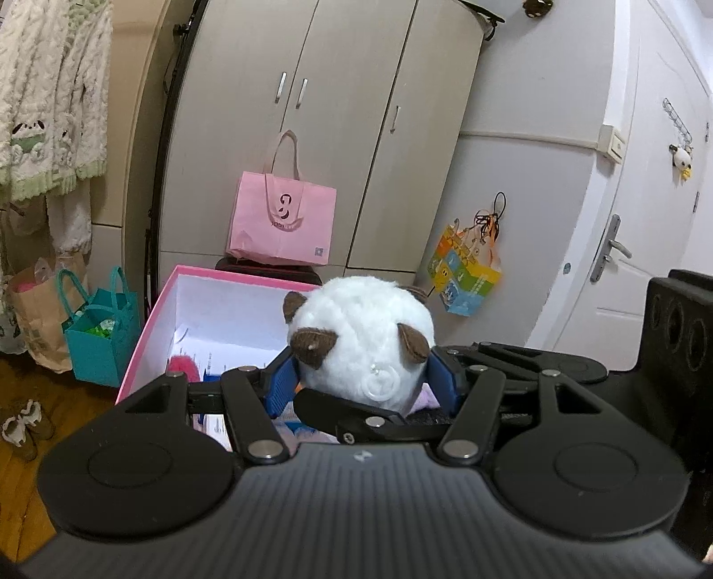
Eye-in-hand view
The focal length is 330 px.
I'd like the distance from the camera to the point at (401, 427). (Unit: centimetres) 11.0
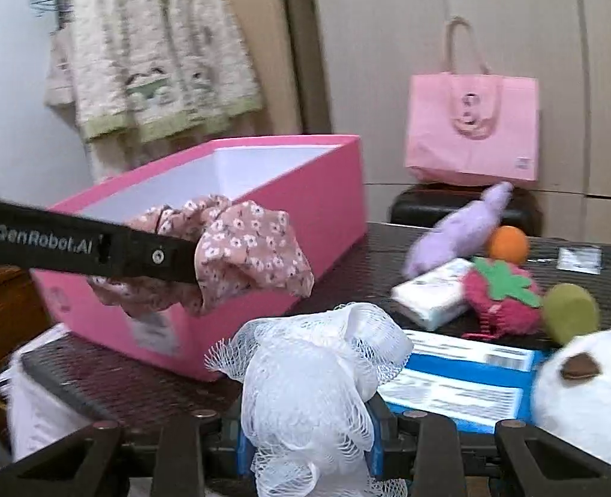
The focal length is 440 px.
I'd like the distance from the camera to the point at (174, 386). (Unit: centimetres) 28.8
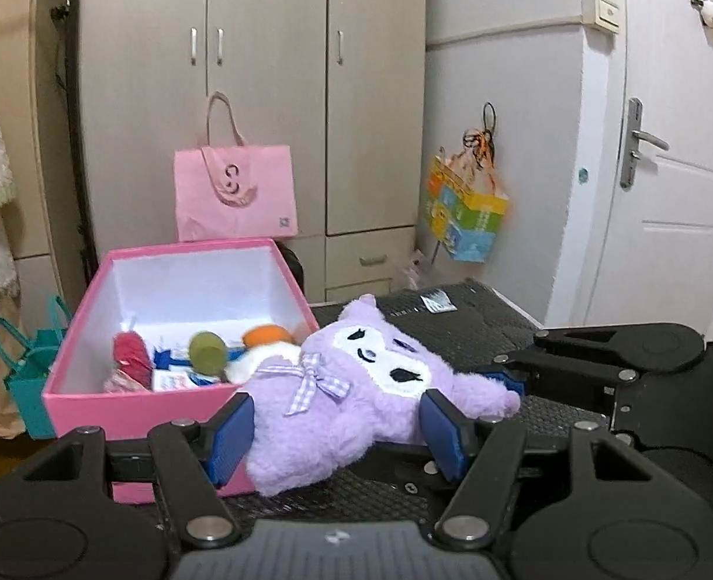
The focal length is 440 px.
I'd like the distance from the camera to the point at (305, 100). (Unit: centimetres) 117.7
